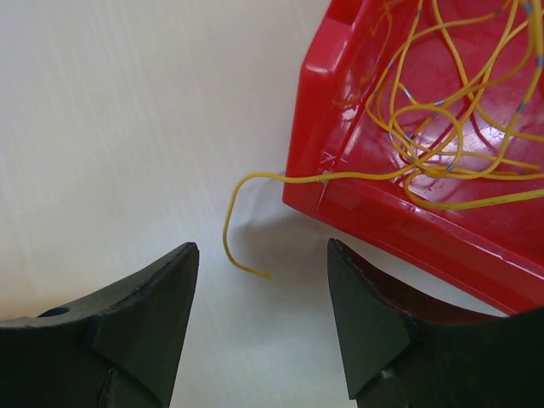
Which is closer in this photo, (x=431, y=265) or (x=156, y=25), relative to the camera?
(x=431, y=265)

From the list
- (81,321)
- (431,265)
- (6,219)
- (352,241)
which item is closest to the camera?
(81,321)

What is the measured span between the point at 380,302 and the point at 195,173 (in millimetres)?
128

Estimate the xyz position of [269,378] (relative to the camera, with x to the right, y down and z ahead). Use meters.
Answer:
(-0.002, 0.090, 0.175)

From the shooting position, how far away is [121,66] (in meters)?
0.191

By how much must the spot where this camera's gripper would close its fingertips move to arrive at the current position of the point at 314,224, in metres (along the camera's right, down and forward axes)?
(0.025, -0.010, 0.018)

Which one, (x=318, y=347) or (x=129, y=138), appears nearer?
(x=318, y=347)

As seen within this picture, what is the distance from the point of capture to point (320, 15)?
0.533 feet

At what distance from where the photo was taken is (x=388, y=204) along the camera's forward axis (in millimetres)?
113

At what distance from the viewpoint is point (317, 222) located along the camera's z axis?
166mm

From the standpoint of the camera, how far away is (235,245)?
0.177 m

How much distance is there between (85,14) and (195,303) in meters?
0.181

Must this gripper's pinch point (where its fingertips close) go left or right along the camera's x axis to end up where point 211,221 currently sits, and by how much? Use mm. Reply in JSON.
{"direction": "left", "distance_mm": 28}

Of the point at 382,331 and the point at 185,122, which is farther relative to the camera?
the point at 185,122

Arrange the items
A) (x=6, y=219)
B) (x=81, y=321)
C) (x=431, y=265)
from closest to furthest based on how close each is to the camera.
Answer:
1. (x=81, y=321)
2. (x=431, y=265)
3. (x=6, y=219)

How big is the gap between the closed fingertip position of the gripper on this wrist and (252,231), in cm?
2.7

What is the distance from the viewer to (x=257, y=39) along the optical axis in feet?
0.560

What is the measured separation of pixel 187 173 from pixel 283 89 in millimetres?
68

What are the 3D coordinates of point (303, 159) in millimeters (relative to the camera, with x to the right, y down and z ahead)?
(10, -16, 111)

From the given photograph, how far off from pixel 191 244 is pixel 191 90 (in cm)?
8.8

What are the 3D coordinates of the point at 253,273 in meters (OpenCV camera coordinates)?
(-0.010, 0.035, 0.175)

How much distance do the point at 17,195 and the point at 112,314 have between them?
0.635 feet

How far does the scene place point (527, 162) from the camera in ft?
0.450

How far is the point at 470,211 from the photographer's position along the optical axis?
0.472 ft

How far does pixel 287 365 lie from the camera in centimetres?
17.2

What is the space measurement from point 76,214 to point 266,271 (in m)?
0.122

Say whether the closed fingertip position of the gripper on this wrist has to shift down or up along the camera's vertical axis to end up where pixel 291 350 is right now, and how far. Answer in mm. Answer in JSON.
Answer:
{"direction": "down", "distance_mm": 55}
